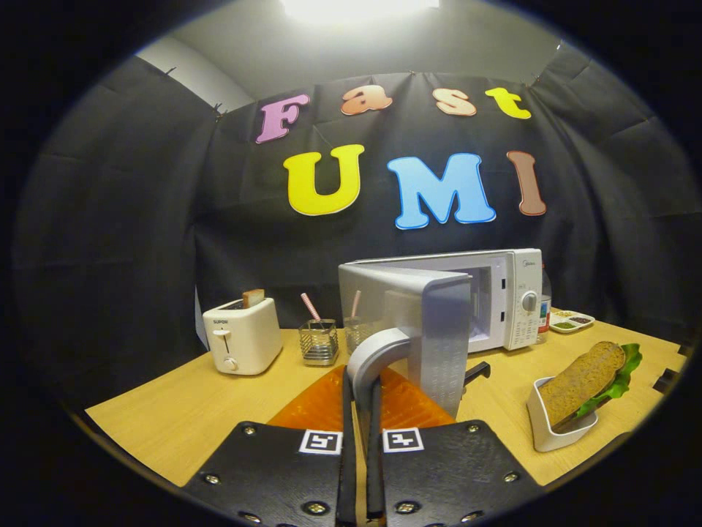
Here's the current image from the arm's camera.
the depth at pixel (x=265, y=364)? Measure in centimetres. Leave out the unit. 45.7
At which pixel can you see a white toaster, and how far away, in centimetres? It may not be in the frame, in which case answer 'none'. (x=242, y=337), 43.7 cm
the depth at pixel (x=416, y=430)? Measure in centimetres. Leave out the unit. 6.2
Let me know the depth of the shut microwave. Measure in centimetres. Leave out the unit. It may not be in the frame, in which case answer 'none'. none
